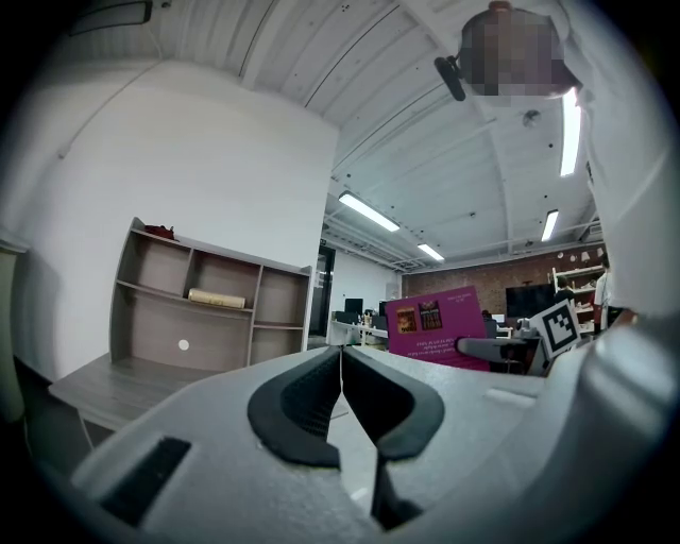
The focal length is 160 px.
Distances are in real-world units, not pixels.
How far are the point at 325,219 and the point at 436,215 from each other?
7.078 feet

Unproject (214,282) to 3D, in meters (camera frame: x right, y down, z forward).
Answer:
(-0.611, 0.063, 0.659)

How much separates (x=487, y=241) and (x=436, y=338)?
15.973 ft

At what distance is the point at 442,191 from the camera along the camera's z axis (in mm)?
2137

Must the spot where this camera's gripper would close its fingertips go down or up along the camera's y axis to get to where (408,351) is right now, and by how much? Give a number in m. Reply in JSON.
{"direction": "down", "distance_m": 0.085}

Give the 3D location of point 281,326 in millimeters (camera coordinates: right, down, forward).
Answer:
(-281, 273, 711)

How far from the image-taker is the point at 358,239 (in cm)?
418.7

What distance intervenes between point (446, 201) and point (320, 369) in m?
3.127

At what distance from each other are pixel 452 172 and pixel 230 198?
2.536 m

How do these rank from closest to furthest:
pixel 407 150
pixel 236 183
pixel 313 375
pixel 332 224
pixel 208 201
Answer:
pixel 313 375
pixel 208 201
pixel 236 183
pixel 407 150
pixel 332 224

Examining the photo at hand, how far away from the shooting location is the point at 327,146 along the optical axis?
1.244 m

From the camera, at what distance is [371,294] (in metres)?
5.334

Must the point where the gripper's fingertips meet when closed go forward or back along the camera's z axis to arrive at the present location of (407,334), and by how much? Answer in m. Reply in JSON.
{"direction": "forward", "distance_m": 0.143}

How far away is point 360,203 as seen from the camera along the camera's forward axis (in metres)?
2.031

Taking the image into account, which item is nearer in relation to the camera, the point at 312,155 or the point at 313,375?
the point at 313,375

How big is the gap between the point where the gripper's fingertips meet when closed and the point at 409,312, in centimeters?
19.0

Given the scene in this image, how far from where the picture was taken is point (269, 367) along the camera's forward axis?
7.9 centimetres

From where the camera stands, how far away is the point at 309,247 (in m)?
1.018

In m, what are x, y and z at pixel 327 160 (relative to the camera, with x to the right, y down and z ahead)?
(-0.108, -0.928, 1.219)

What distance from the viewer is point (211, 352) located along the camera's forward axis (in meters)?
0.594

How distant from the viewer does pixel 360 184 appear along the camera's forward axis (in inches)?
88.71

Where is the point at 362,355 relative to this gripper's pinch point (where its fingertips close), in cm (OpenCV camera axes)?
(0.6, 0.2, -1.5)

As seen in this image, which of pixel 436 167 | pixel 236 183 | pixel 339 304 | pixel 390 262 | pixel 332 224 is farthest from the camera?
pixel 390 262

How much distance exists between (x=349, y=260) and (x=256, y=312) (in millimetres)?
4288

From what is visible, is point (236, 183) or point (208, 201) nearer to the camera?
point (208, 201)

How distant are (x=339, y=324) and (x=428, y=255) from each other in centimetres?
343.5
